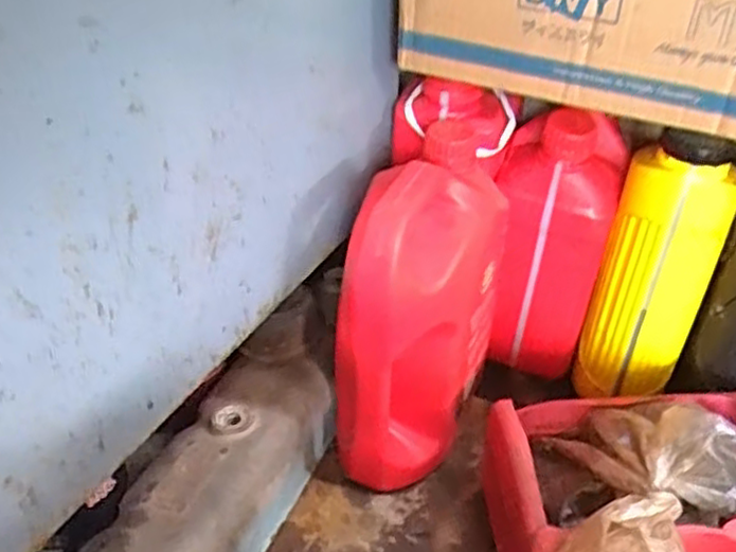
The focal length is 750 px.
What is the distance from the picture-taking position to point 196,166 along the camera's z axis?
0.462 m

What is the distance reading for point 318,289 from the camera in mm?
736

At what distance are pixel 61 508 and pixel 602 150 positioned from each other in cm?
50.0

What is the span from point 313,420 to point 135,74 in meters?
0.371

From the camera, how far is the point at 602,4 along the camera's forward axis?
0.522 m

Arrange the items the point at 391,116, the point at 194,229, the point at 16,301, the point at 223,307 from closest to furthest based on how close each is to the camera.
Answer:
the point at 16,301 < the point at 194,229 < the point at 223,307 < the point at 391,116

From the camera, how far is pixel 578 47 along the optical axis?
0.546 metres

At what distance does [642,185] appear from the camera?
2.031 feet

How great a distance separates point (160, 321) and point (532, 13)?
34.1 centimetres

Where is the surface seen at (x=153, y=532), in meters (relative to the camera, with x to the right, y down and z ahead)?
(-0.156, 0.187, 0.547)

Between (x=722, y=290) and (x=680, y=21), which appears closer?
(x=680, y=21)

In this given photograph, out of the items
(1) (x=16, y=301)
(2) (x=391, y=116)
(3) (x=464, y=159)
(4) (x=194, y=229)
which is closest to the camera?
(1) (x=16, y=301)

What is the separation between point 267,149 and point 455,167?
177 millimetres

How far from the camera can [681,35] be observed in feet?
1.672

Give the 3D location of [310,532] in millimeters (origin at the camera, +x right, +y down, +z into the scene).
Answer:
(-49, 219, 643)

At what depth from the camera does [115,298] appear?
1.403ft

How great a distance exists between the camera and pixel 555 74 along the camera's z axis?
0.562m

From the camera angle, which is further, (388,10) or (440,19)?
(388,10)

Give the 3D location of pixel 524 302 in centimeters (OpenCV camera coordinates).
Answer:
(15.4, 2.6, 74.0)

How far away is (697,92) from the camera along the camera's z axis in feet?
1.727

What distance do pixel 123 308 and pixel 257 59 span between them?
183 mm

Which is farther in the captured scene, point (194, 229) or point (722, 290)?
point (722, 290)

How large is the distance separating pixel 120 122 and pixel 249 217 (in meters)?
0.152
